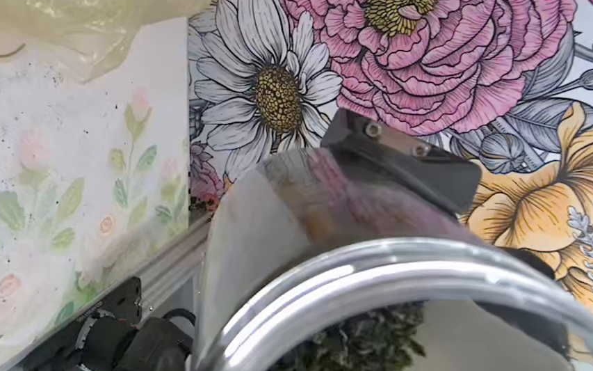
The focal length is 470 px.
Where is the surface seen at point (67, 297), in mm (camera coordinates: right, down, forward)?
(-279, 127, 547)

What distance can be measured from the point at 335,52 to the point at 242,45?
15.4 centimetres

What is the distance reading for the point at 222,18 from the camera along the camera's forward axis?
0.743 m

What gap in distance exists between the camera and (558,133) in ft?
2.117

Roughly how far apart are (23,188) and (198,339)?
1.483 ft

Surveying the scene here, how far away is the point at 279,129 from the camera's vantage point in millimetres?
769

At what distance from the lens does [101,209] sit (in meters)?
0.576

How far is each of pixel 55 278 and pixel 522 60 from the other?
2.032 feet

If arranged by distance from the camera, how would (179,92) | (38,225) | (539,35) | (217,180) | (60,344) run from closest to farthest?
1. (38,225)
2. (60,344)
3. (539,35)
4. (179,92)
5. (217,180)

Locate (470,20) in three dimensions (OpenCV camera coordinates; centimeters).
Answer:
(21.7, -20.2, 63.5)

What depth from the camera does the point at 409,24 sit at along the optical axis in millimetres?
659

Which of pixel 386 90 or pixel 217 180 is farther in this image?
pixel 217 180

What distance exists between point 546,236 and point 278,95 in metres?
0.396

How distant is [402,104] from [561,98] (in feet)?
0.588

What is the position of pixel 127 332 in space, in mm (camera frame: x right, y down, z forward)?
(-212, 168, 576)

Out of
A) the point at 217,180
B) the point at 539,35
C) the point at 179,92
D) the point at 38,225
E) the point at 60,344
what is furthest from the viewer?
the point at 217,180

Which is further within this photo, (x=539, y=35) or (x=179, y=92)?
(x=179, y=92)

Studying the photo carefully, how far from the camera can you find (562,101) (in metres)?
0.634

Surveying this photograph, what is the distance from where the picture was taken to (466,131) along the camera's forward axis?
2.229 feet

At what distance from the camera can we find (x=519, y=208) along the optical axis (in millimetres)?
688

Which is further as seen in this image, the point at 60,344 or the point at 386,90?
the point at 386,90

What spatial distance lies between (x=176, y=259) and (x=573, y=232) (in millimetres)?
543

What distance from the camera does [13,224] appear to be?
45.0cm
